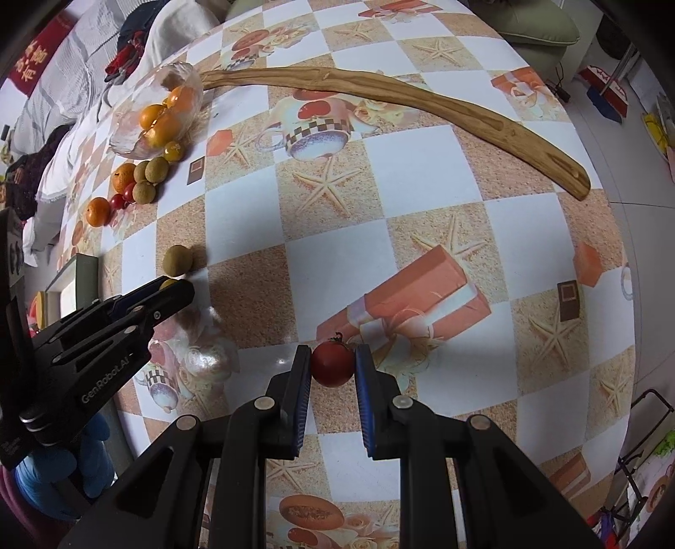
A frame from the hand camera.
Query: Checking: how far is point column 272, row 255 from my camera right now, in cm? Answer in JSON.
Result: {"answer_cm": 16.8}
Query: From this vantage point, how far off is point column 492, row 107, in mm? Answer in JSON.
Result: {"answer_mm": 136}
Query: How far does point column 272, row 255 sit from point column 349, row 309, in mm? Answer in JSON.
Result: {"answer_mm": 62}
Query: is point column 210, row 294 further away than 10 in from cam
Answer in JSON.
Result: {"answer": false}
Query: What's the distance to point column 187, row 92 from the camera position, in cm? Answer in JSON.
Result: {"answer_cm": 16.4}
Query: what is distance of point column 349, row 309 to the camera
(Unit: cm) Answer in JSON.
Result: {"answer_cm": 15.3}
